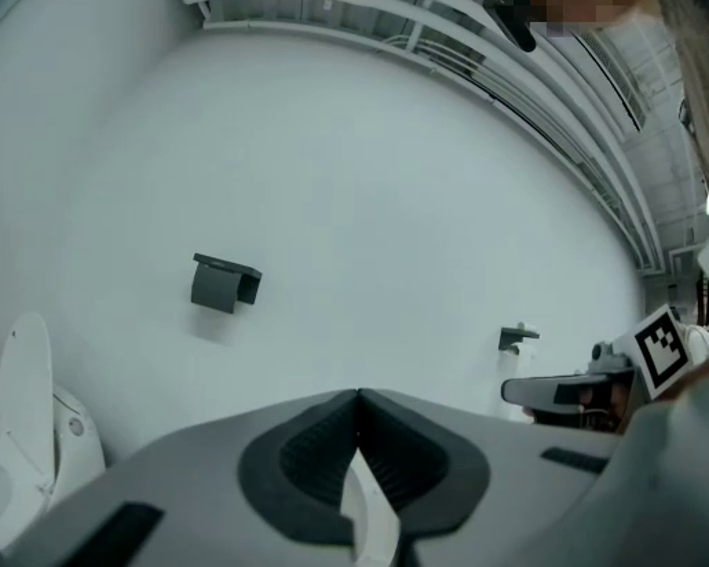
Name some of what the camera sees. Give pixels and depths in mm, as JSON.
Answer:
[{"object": "dark wall holder", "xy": [223, 281], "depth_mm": 476}]

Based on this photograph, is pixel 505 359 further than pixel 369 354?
Yes

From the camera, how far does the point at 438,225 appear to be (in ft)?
2.440

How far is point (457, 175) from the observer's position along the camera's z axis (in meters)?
0.802

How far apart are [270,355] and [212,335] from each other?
18.7 cm

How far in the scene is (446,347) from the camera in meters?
0.694

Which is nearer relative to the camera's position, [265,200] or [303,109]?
[265,200]

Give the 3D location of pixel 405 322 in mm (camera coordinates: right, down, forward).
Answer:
(169, 130, 670)

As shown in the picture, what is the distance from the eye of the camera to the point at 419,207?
0.734m

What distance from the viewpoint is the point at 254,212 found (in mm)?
606

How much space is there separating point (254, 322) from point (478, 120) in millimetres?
1487

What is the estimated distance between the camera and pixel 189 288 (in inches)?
21.18

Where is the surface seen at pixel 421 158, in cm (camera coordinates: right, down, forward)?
(27.7, -51.6, 76.9)

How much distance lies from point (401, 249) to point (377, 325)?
267 mm

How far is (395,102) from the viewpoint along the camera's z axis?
790 millimetres

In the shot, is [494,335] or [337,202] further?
[494,335]

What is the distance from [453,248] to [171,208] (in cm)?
101.6

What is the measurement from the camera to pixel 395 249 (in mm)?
692
